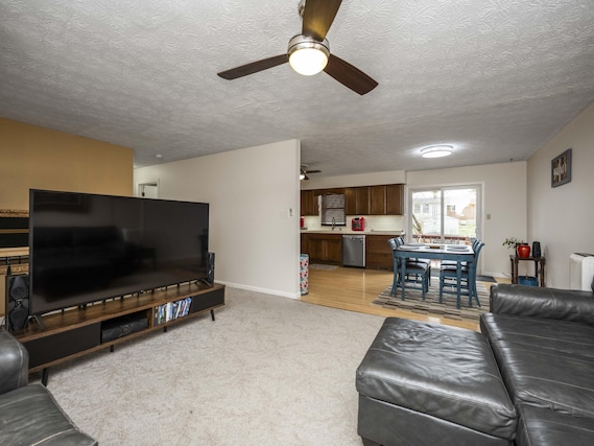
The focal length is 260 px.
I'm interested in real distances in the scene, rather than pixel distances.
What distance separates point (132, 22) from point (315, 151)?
3406mm

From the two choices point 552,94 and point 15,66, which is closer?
point 15,66

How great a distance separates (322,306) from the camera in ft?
12.1

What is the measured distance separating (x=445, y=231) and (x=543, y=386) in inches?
228

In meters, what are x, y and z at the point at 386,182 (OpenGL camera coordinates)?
(2.27, 1.03, -6.64)

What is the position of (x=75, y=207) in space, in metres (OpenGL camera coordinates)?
(-1.78, 0.13, -2.13)

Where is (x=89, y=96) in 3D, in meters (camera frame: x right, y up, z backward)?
(-2.07, 1.26, -2.64)

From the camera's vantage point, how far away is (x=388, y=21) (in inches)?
62.7

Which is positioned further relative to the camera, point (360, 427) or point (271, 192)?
point (271, 192)

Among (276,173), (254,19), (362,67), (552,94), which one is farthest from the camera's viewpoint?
(276,173)

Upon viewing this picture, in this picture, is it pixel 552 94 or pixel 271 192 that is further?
pixel 271 192

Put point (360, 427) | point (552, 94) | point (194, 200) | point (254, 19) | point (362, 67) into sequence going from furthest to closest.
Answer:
point (194, 200) > point (552, 94) > point (362, 67) > point (254, 19) > point (360, 427)

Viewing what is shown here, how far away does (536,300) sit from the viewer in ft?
6.37

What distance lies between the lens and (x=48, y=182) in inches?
143

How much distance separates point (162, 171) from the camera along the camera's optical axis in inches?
226

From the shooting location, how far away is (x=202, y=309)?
298 centimetres

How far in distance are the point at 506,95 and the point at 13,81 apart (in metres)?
4.56

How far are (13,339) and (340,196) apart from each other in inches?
264

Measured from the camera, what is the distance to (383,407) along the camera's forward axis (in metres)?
1.25

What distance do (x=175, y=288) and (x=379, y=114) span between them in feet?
10.2

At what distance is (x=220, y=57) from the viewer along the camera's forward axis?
199 centimetres

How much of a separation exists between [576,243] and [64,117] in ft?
20.3

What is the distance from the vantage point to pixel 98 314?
221 centimetres
